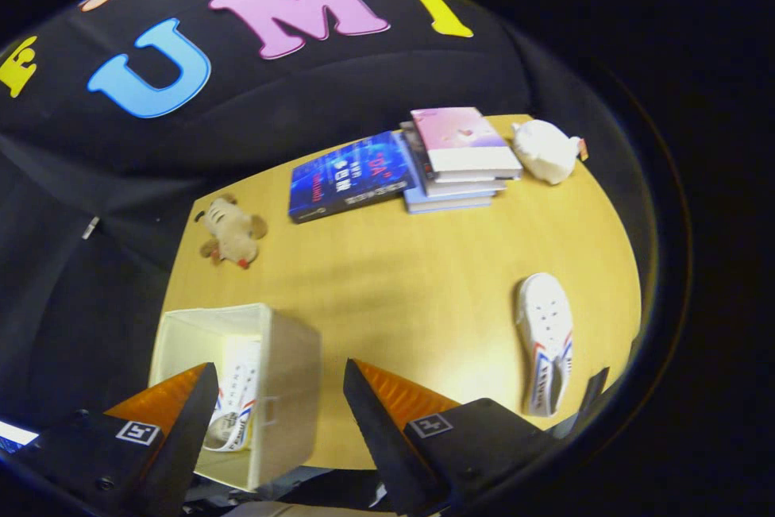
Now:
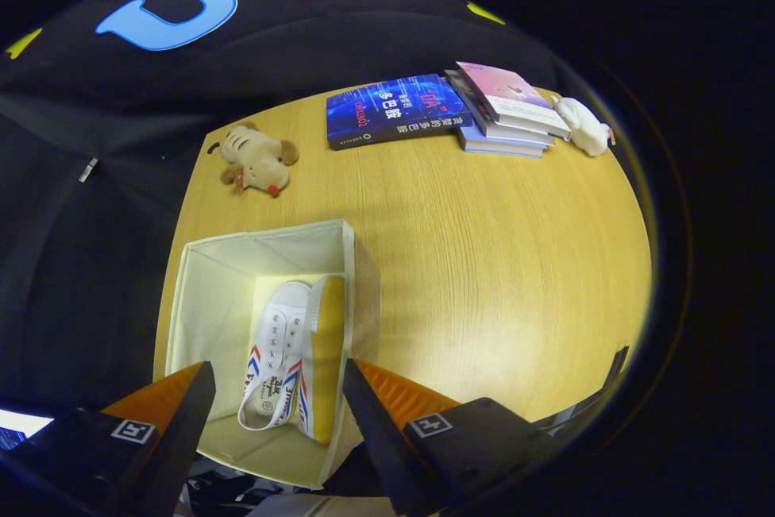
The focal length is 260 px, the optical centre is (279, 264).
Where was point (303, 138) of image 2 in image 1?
[273, 210]
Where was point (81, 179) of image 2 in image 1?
[84, 237]
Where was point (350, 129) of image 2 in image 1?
[307, 204]
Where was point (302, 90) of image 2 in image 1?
[275, 156]
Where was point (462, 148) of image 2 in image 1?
[407, 210]
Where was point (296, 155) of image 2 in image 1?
[264, 228]
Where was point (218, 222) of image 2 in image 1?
[201, 288]
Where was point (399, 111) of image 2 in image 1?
[348, 182]
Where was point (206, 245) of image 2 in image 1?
[181, 314]
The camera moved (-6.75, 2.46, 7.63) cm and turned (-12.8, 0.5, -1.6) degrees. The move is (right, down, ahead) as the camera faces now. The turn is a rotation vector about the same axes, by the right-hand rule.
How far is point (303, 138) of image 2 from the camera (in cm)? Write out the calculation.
Match in image 1: (273, 210)
Lens distortion: too large to triangulate
Depth by eye ≈ 49.4 cm
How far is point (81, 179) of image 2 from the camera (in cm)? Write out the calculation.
Match in image 1: (84, 237)
Lens distortion: too large to triangulate
Depth by eye ≈ 67.0 cm
